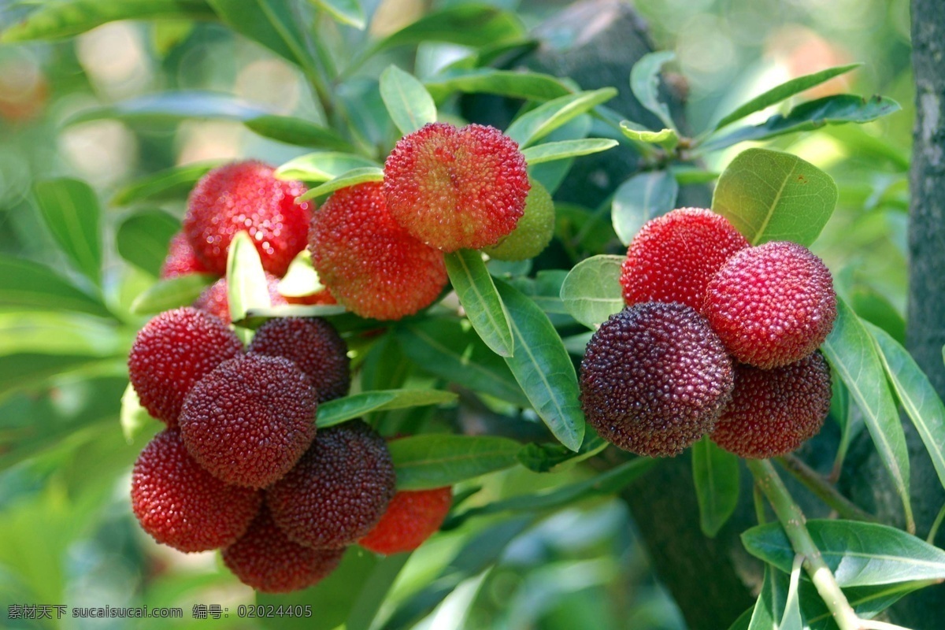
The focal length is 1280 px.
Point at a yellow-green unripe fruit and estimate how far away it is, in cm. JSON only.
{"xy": [528, 228], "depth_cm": 25.8}
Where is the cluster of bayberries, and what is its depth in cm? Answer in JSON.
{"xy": [713, 342], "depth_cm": 22.9}
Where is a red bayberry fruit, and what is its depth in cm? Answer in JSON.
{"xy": [654, 378], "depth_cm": 22.6}
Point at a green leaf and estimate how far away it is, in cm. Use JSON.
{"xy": [870, 394], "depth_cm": 24.0}
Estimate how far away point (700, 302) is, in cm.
24.0
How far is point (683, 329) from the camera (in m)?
0.228
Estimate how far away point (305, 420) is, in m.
0.250
